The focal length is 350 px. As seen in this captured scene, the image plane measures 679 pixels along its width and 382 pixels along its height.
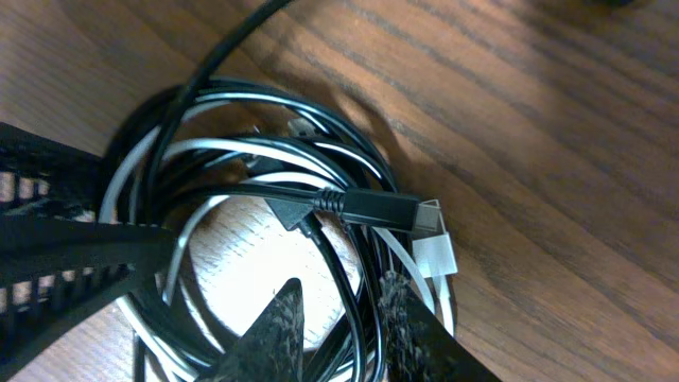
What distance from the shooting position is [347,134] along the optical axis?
0.117 metres

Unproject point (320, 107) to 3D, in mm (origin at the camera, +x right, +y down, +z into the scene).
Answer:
(-5, -28, 117)

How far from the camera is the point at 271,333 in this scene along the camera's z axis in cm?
7.2

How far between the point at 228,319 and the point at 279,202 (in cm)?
5.5

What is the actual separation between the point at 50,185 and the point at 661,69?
8.02 inches

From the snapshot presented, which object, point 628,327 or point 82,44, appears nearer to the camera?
point 628,327

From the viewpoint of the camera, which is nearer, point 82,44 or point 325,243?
point 325,243

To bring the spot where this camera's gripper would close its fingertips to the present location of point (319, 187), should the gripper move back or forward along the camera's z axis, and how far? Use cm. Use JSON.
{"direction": "forward", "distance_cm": 2.1}

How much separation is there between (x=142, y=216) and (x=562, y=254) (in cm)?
14.7

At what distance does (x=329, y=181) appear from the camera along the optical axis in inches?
4.47

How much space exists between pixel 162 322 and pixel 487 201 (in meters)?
0.128

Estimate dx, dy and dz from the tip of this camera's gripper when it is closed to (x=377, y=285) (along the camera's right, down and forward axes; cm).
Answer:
(1.4, -0.2, 2.3)

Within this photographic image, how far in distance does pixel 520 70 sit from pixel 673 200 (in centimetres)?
6.5

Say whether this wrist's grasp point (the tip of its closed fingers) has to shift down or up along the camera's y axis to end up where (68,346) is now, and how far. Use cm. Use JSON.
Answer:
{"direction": "down", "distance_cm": 3.4}

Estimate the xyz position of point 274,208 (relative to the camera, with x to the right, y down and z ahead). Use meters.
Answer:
(-0.022, 0.007, 0.121)

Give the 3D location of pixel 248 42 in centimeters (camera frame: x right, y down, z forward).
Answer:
(-3.4, -5.6, 13.2)

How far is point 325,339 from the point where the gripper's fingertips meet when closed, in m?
0.042

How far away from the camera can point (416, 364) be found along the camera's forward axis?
61 millimetres

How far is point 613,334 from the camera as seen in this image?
0.380 ft

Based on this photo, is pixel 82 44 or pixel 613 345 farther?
pixel 82 44

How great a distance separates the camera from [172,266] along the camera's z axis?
0.135 m

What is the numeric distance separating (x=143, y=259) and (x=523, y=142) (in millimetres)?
132

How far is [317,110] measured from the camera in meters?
0.117

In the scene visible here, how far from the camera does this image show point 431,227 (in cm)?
9.9

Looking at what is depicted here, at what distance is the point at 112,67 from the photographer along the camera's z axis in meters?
0.141
